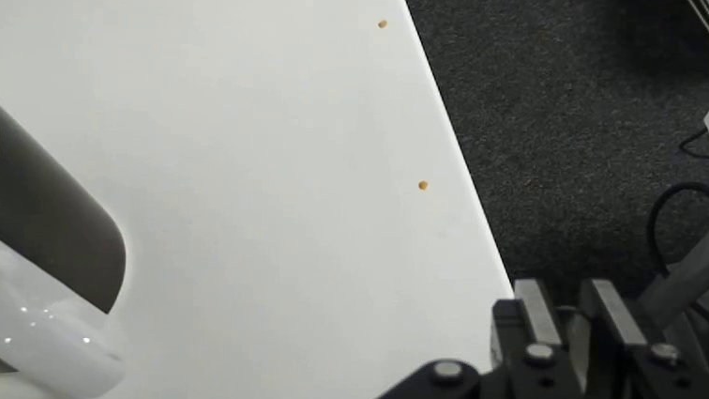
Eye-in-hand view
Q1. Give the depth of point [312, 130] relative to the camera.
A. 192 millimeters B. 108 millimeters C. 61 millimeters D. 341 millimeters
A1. D

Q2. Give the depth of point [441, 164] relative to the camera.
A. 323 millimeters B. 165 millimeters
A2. A

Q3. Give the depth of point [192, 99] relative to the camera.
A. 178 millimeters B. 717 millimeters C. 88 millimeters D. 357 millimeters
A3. D

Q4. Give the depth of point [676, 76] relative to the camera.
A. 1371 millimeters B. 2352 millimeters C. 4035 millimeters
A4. A

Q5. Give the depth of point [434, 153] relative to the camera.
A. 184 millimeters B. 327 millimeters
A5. B

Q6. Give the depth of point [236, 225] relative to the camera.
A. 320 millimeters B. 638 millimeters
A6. A

